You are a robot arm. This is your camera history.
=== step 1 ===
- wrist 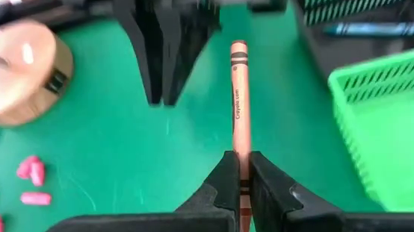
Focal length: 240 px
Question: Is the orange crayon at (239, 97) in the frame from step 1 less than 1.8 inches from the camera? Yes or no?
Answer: No.

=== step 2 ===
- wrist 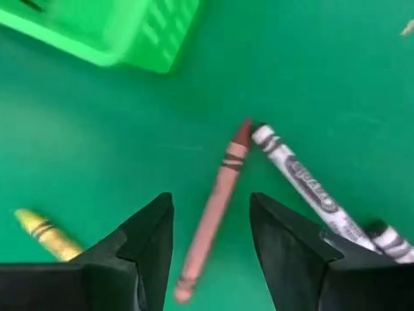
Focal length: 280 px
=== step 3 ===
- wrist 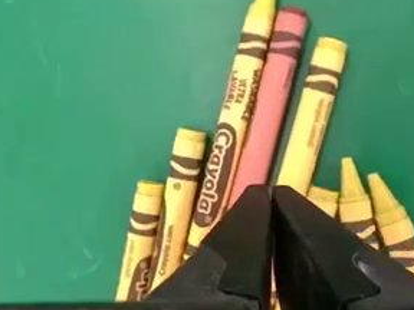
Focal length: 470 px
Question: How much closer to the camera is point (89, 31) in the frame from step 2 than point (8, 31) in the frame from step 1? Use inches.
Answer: 7.4 inches.

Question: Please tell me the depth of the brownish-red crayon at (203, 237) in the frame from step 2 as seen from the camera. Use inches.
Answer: Roughly 5.1 inches.

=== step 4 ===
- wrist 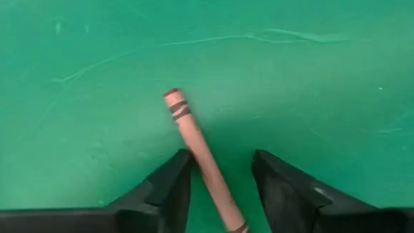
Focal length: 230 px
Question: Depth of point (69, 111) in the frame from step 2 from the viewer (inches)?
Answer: Roughly 6.5 inches.

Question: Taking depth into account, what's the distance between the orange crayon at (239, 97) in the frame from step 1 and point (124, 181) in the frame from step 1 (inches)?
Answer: Roughly 8.1 inches.

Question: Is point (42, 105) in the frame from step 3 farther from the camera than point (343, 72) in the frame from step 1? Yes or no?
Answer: No.

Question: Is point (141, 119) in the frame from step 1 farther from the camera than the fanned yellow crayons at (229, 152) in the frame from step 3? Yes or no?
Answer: Yes.

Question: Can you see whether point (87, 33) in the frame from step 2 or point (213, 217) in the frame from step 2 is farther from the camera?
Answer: Point (87, 33) in the frame from step 2.

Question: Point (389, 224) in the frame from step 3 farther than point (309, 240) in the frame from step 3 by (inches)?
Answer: Roughly 1.7 inches.

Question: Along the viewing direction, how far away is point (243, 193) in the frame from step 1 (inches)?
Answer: Roughly 3.6 inches.

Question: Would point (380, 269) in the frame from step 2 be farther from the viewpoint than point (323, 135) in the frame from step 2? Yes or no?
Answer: No.

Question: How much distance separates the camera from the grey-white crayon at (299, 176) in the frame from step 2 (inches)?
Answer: Roughly 4.8 inches.

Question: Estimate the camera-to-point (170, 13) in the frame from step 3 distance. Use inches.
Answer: Roughly 5.8 inches.

